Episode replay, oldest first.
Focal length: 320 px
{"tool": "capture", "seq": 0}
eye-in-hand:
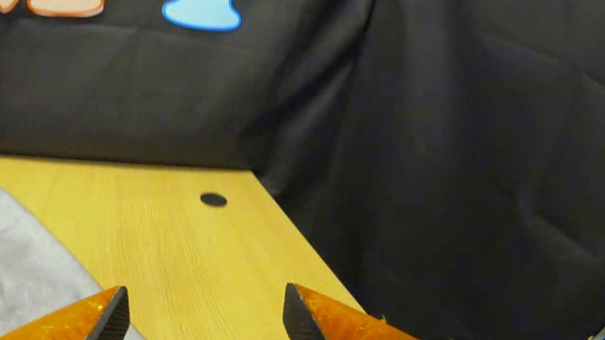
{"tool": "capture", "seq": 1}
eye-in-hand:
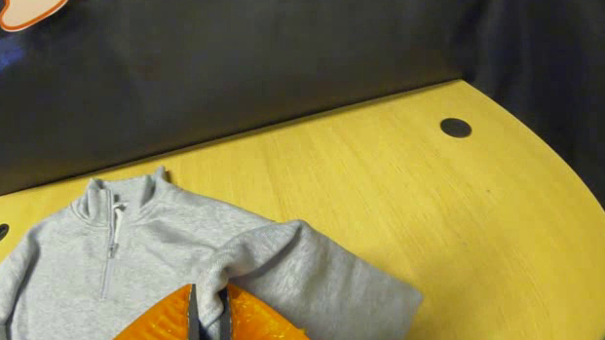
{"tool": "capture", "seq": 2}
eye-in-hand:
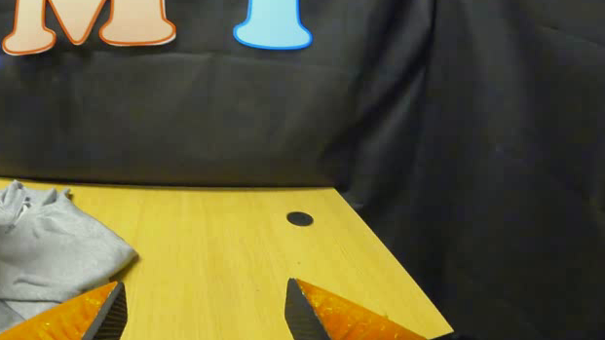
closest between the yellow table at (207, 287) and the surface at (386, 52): the yellow table at (207, 287)
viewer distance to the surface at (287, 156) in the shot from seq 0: 32.4 inches
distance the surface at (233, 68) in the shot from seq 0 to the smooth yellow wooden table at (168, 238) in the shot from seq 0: 16.8 inches
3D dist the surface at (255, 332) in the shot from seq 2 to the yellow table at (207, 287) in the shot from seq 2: 4.2 inches
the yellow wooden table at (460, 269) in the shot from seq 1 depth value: 12.3 inches
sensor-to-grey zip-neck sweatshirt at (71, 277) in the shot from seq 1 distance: 12.2 inches
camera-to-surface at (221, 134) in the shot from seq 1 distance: 20.8 inches
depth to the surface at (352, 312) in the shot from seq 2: 4.7 inches
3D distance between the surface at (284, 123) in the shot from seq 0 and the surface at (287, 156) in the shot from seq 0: 4.0 inches
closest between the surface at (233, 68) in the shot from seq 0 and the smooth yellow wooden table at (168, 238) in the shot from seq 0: the smooth yellow wooden table at (168, 238) in the shot from seq 0
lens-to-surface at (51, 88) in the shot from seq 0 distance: 17.3 inches
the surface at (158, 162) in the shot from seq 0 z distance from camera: 25.4 inches
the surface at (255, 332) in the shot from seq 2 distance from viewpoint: 13.4 inches
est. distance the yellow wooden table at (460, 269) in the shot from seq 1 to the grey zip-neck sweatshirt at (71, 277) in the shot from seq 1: 19.2 inches
